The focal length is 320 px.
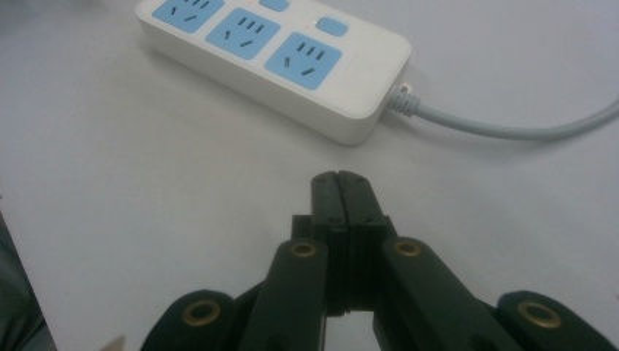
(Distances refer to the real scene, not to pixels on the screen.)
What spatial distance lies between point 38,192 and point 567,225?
29.5 cm

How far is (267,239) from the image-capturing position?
0.17m

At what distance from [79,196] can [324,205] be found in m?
0.16

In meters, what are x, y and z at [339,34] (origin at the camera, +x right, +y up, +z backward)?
(0.018, 0.085, -0.191)

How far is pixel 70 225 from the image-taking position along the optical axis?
169 millimetres

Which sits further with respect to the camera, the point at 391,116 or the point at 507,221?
the point at 391,116

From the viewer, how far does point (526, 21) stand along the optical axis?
241 mm

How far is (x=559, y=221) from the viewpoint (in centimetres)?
17.5

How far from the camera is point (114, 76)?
21.1cm

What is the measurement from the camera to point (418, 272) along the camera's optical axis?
2.53 inches

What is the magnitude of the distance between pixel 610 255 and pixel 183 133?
0.25 meters

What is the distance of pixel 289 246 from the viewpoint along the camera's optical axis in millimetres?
74

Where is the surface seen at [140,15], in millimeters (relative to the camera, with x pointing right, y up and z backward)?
(-105, 99, -196)

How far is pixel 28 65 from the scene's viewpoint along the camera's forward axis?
21.3cm

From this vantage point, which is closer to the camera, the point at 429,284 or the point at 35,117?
the point at 429,284

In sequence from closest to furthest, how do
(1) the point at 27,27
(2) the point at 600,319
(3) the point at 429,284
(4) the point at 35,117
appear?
(3) the point at 429,284 < (2) the point at 600,319 < (4) the point at 35,117 < (1) the point at 27,27

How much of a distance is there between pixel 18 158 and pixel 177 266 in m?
0.12
